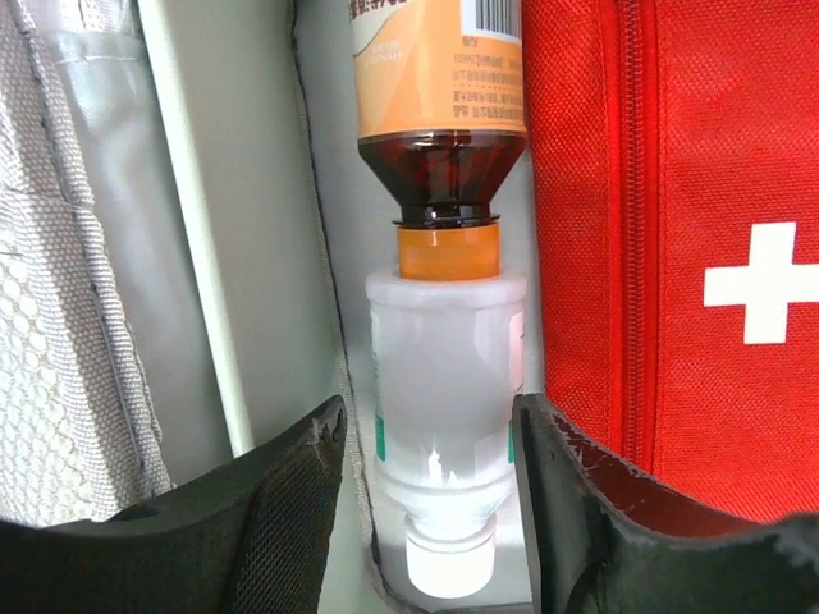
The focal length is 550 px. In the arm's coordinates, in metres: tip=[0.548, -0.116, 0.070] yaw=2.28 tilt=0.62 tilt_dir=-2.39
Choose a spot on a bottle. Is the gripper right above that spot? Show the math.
Bottle: pixel (435, 45)
Where the gripper would land: (440, 405)
Gap right in the picture ≈ 0.001 m
Gap up in the picture ≈ 0.085 m
Picture right, in the arm's axes = (cos(yaw), sin(yaw)) = (cos(2.28), sin(2.28)) = (-0.651, 0.759)
Picture up, in the arm's axes = (-sin(yaw), cos(yaw)) = (-0.759, -0.651)
Move = gap right * picture right + gap up * picture up = 0.001 * (-0.651, 0.759) + 0.085 * (-0.759, -0.651) = (-0.065, -0.055) m
Target = tip + move = (0.548, -0.116) + (-0.065, -0.055) = (0.483, -0.171) m
Distance to move = sqrt((-0.065)^2 + (-0.055)^2) = 0.085 m
Lined up (within 0.02 m)? 0.085 >= 0.02, so no
